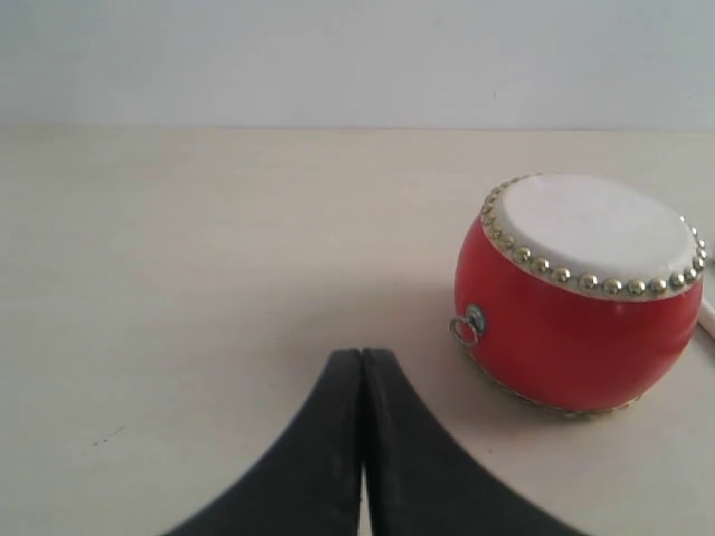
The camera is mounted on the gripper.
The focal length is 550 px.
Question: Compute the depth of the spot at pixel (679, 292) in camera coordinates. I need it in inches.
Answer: 11.2 inches.

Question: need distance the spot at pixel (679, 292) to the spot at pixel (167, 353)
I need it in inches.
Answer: 12.0 inches.

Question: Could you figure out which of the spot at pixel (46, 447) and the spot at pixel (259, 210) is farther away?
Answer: The spot at pixel (259, 210).

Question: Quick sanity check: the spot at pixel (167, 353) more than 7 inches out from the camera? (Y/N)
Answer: Y.

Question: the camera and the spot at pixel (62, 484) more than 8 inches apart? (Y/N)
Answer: Y.

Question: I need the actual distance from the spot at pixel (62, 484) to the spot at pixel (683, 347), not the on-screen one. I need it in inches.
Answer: 13.6 inches.

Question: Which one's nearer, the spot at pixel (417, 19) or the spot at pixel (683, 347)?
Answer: The spot at pixel (683, 347).

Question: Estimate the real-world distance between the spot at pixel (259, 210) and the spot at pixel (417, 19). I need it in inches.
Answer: 10.9 inches.

